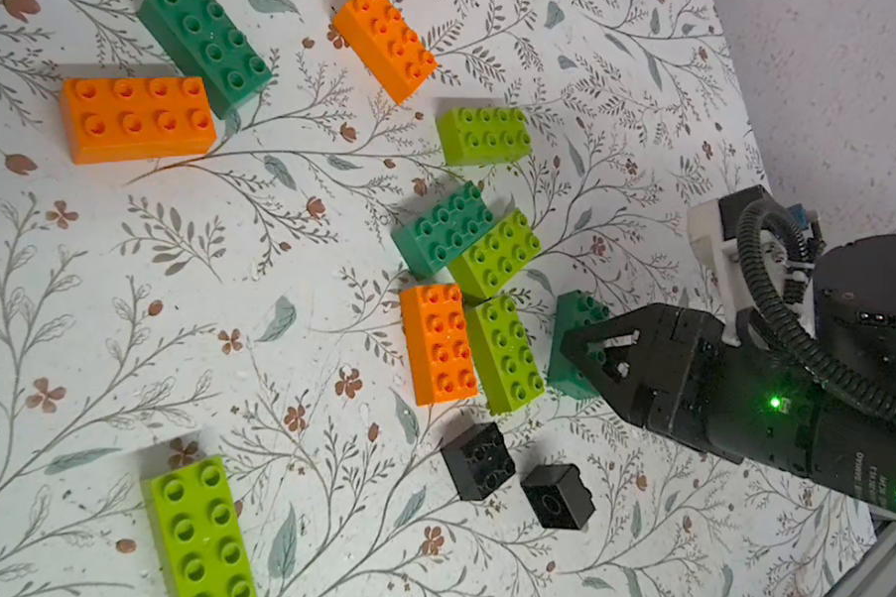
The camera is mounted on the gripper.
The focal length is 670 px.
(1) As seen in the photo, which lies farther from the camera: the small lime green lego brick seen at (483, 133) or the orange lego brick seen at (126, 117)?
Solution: the small lime green lego brick
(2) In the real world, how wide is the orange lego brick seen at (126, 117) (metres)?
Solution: 0.037 m
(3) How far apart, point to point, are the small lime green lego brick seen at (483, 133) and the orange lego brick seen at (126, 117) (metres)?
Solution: 0.220 m
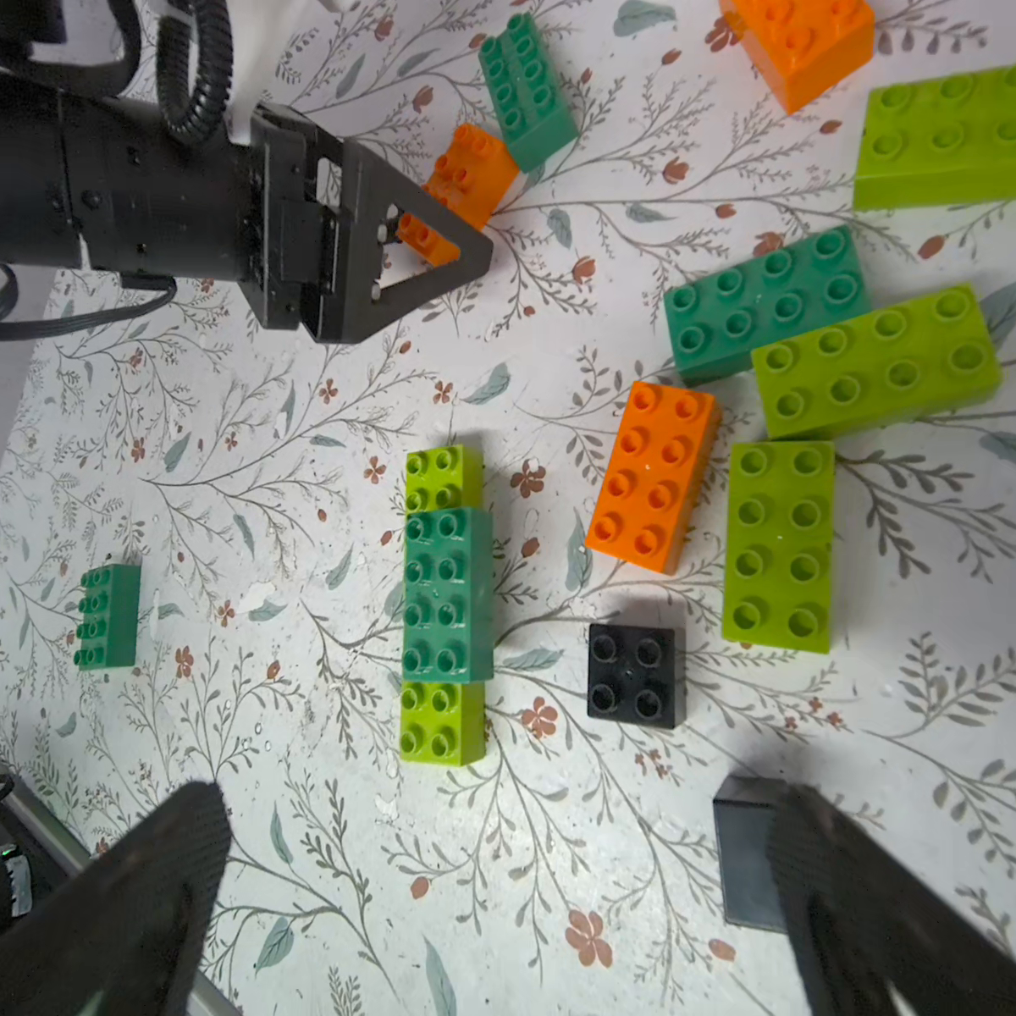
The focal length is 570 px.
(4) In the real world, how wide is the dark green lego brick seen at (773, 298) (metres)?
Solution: 0.030 m
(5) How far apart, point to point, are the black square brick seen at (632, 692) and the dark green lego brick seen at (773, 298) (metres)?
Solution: 0.140 m
